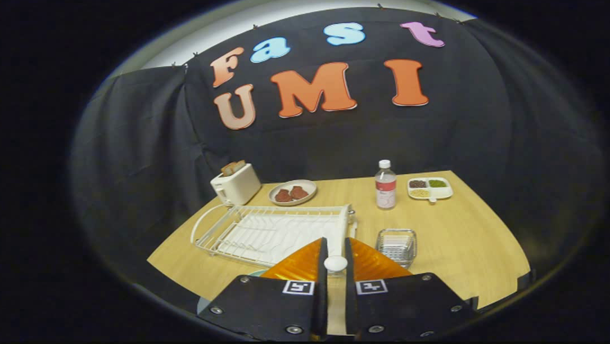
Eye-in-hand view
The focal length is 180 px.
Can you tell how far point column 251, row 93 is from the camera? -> around 30.2 inches
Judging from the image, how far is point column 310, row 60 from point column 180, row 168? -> around 38.4 inches
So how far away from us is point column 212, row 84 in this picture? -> around 32.0 inches
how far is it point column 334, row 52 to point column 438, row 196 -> around 27.9 inches
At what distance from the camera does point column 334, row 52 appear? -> around 22.4 inches
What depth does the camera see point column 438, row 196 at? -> around 18.4 inches
